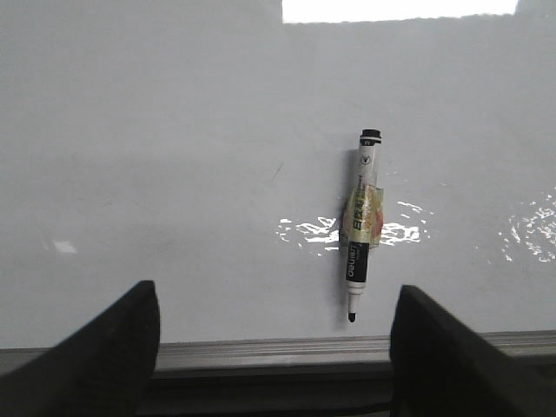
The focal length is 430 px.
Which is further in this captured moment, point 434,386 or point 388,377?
point 388,377

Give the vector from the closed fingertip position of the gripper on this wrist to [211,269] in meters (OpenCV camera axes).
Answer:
(-0.049, 0.025, 0.200)

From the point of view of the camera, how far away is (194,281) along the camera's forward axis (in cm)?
31.5

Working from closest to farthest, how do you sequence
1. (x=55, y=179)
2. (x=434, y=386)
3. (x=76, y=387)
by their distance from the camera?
(x=76, y=387) → (x=434, y=386) → (x=55, y=179)

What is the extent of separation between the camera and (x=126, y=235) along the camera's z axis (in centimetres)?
31.3

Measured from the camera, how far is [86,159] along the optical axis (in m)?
0.313

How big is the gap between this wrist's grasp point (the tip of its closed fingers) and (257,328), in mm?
214

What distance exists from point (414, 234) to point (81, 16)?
11.60 inches

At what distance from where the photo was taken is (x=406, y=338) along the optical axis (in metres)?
0.105

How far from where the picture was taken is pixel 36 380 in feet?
0.225

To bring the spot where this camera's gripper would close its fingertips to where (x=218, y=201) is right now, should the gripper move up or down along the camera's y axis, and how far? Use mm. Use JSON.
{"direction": "up", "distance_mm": 25}

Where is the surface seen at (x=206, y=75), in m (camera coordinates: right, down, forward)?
(-0.054, -0.086, 0.319)

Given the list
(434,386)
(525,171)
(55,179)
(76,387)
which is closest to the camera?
(76,387)

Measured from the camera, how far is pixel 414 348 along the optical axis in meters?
0.100

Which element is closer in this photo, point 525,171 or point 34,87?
point 34,87

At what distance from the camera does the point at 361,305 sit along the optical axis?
1.061ft

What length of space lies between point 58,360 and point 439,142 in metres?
0.308

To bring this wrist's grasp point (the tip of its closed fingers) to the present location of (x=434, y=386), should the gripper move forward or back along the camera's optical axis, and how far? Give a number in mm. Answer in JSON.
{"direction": "back", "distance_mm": 26}

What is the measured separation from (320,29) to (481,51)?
0.125m

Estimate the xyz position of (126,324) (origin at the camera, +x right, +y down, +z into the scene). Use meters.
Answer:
(-0.031, 0.028, 0.089)

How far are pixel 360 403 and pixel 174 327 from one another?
0.741 ft

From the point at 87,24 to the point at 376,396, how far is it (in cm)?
41.6

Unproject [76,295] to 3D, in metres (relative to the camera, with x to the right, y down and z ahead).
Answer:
(-0.145, 0.075, 0.310)

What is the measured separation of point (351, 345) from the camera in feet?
1.051

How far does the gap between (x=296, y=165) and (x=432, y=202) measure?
0.352 ft

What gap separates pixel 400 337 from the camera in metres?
0.109

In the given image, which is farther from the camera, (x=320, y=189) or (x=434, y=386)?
(x=320, y=189)
